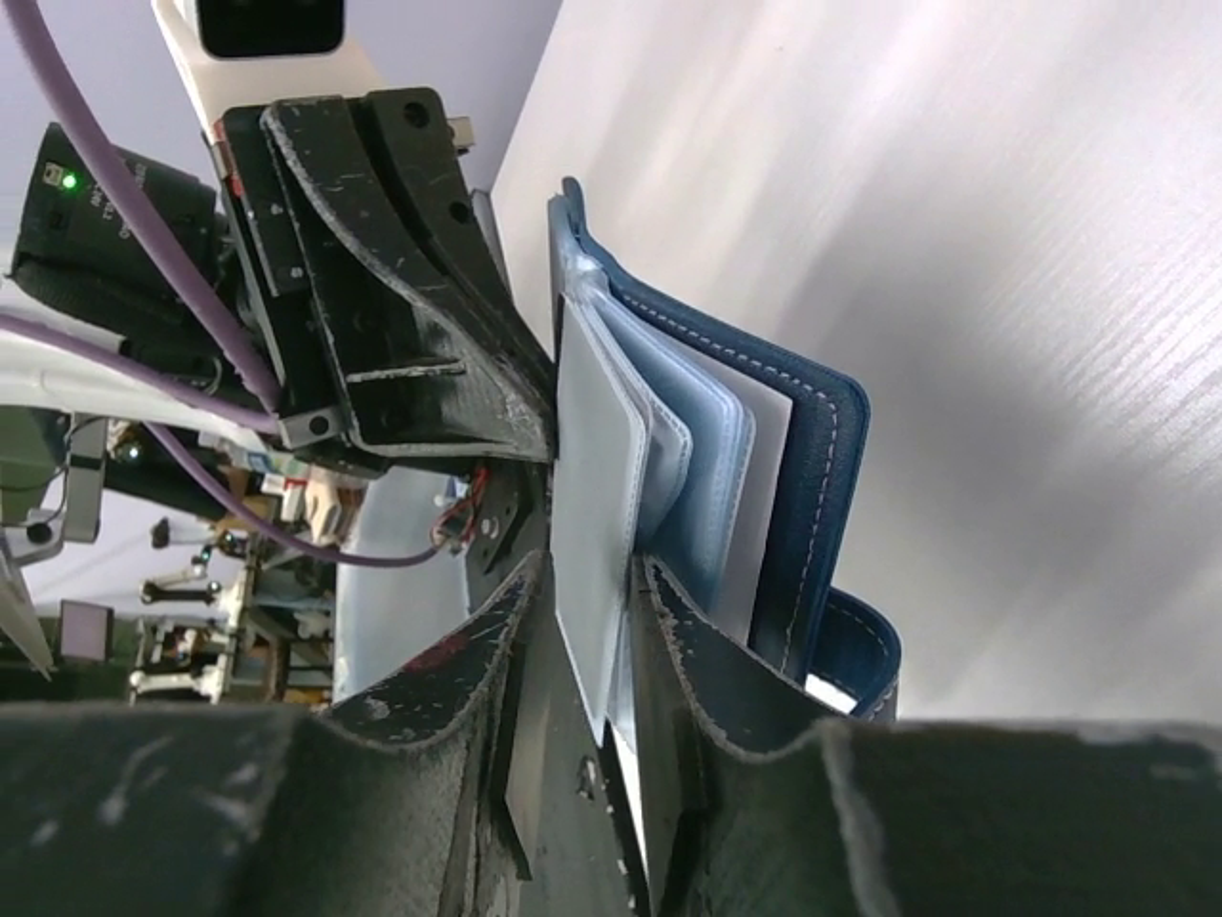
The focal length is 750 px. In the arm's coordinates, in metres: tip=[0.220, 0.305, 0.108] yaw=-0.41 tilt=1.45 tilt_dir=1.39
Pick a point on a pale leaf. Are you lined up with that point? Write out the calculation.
Pale leaf: at (608, 478)
Where the gripper would land if it went straight down: (610, 569)
Gap right in the image ≈ 0.014 m
Gap up in the image ≈ 0.013 m
Image right, in the arm's axes = (cos(yaw), sin(yaw)) = (cos(-0.41), sin(-0.41)) = (0.917, -0.399)
Image up, in the arm's axes = (-sin(yaw), cos(yaw)) = (0.399, 0.917)
Move = gap right · image right + gap up · image up = 0.014 · (0.917, -0.399) + 0.013 · (0.399, 0.917) = (0.018, 0.006) m
Target = tip + move = (0.220, 0.305) + (0.018, 0.006) = (0.238, 0.311) m
Length of the move = √(0.018² + 0.006²) = 0.019 m
Lined up (within 0.02 m)? 0.019 < 0.02, so yes
